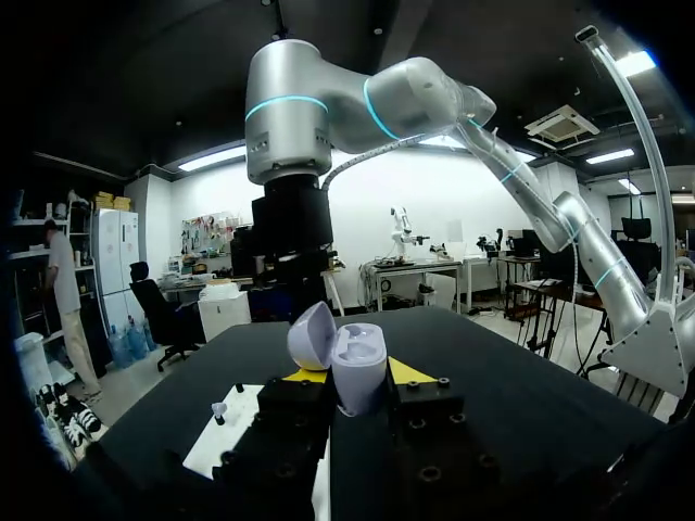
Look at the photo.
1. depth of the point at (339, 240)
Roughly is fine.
The point at (339, 240) sits about 3.06 m away.
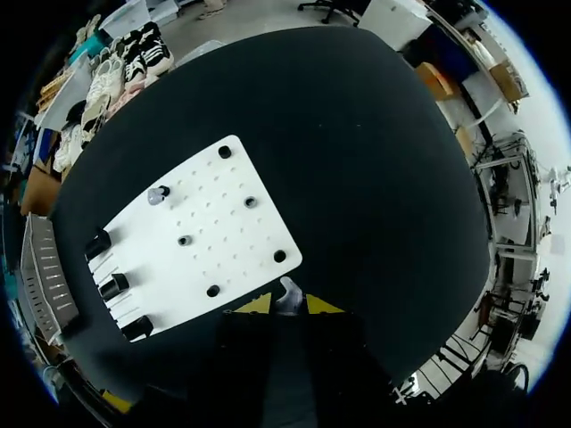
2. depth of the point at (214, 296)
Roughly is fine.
The point at (214, 296) sits about 0.17 m away.
